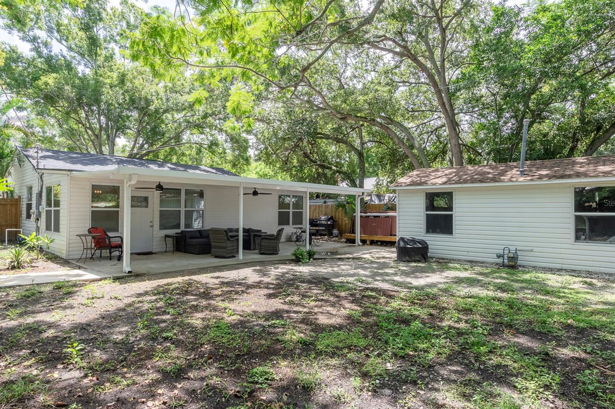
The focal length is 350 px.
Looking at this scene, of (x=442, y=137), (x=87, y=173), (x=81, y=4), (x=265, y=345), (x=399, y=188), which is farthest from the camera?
(x=442, y=137)

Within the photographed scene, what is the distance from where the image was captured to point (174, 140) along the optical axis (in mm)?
21334

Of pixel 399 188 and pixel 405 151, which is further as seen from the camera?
pixel 405 151

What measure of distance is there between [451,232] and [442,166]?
1120cm

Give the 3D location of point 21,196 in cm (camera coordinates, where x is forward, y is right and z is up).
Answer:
(1321, -1088, 31)

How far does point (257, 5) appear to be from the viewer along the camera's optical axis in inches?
267

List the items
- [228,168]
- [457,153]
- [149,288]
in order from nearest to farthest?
[149,288], [457,153], [228,168]

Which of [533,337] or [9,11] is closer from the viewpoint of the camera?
[533,337]

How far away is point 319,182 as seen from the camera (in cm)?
2216

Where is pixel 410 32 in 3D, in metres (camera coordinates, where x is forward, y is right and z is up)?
(13.77, 3.97, 6.64)

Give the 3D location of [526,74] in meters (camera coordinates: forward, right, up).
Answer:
(12.44, 7.58, 4.50)

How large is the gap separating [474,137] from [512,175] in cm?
861

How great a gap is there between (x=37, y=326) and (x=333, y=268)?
251 inches

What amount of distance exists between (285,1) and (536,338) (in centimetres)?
621

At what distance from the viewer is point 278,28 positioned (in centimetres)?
736

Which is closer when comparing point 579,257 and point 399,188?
point 579,257

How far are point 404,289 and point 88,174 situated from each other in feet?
23.9

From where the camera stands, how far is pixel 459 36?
15.8 m

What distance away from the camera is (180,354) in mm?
3636

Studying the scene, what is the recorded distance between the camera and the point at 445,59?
16.0 m

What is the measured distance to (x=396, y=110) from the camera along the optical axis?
1583 cm

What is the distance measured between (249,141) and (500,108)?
12.6 metres

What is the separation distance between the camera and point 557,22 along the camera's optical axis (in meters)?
12.1
